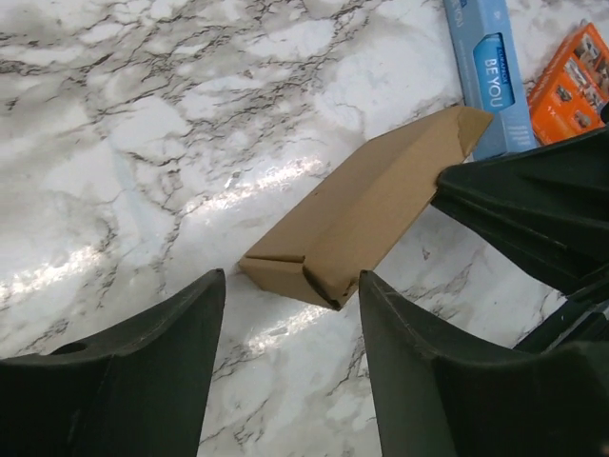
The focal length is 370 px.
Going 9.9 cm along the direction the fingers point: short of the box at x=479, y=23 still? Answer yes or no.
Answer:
yes
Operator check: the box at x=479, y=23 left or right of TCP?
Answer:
right
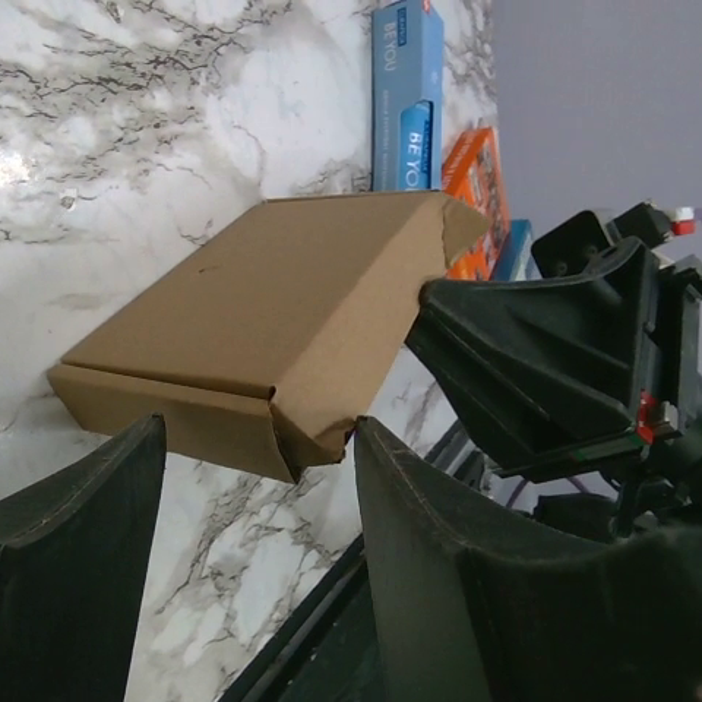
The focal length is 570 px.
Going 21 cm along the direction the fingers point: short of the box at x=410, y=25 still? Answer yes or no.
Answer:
yes
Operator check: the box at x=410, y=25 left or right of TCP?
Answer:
right
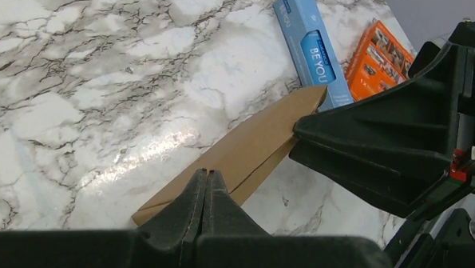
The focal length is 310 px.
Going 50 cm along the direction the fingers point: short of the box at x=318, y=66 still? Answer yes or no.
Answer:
no
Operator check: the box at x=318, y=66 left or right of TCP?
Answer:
right
